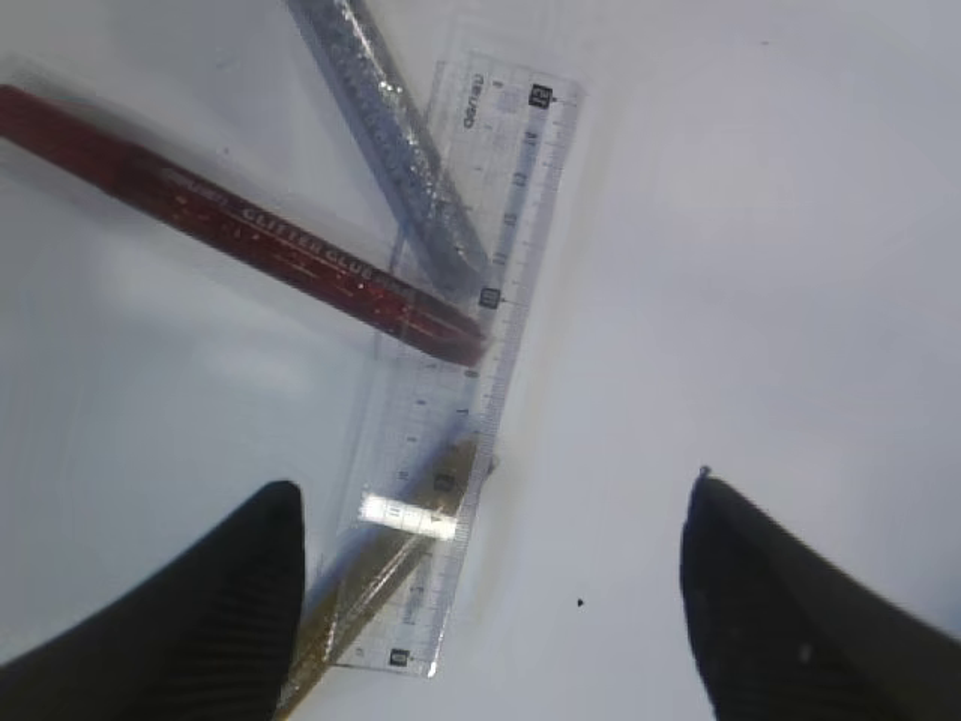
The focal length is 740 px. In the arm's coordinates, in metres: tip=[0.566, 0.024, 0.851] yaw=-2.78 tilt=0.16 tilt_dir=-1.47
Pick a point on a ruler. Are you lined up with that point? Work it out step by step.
Ruler: pixel (502, 116)
Going straight down, the gripper lands at: (479, 401)
Gap right in the image ≈ 0.005 m
Gap up in the image ≈ 0.072 m
Image right, in the arm's axes = (cos(yaw), sin(yaw)) = (cos(-2.78), sin(-2.78)) = (-0.935, -0.354)
Image up, in the arm's axes = (-sin(yaw), cos(yaw)) = (0.354, -0.935)
Move = gap right · image right + gap up · image up = 0.005 · (-0.935, -0.354) + 0.072 · (0.354, -0.935) = (0.021, -0.069) m
Goal = tip + move = (0.566, 0.024) + (0.021, -0.069) = (0.587, -0.045) m
Length of the move = √(0.021² + (-0.069)²) = 0.072 m
Lined up (within 0.02 m)? 0.072 ≥ 0.02, so no
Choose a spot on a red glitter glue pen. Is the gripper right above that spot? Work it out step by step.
Red glitter glue pen: pixel (131, 173)
Going straight down, the gripper lands at: (479, 401)
Gap right in the image ≈ -0.081 m
Gap up in the image ≈ 0.056 m
Image right, in the arm's axes = (cos(yaw), sin(yaw)) = (cos(-2.78), sin(-2.78)) = (-0.935, -0.354)
Image up, in the arm's axes = (-sin(yaw), cos(yaw)) = (0.354, -0.935)
Move = gap right · image right + gap up · image up = -0.081 · (-0.935, -0.354) + 0.056 · (0.354, -0.935) = (0.096, -0.024) m
Goal = tip + move = (0.566, 0.024) + (0.096, -0.024) = (0.662, 0.000) m
Length of the move = √(0.096² + (-0.024)²) = 0.099 m
Lined up (within 0.02 m)? 0.099 ≥ 0.02, so no
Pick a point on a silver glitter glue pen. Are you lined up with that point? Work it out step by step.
Silver glitter glue pen: pixel (346, 41)
Going straight down, the gripper lands at: (479, 401)
Gap right in the image ≈ -0.032 m
Gap up in the image ≈ 0.087 m
Image right, in the arm's axes = (cos(yaw), sin(yaw)) = (cos(-2.78), sin(-2.78)) = (-0.935, -0.354)
Image up, in the arm's axes = (-sin(yaw), cos(yaw)) = (0.354, -0.935)
Move = gap right · image right + gap up · image up = -0.032 · (-0.935, -0.354) + 0.087 · (0.354, -0.935) = (0.061, -0.070) m
Goal = tip + move = (0.566, 0.024) + (0.061, -0.070) = (0.627, -0.046) m
Length of the move = √(0.061² + (-0.070)²) = 0.093 m
Lined up (within 0.02 m)? 0.093 ≥ 0.02, so no
